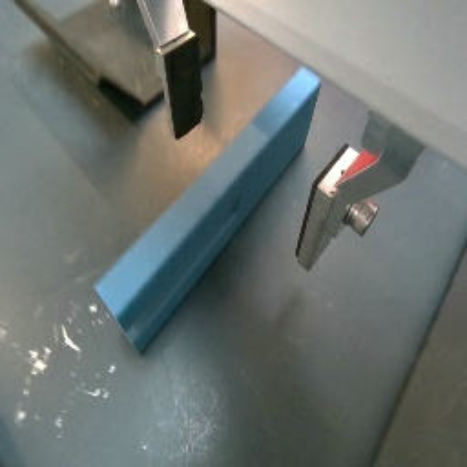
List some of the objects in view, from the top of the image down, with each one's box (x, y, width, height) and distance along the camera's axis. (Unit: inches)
black metal bracket: [15, 0, 200, 106], 9.2 in
blue rectangular box: [95, 69, 224, 283], 4.5 in

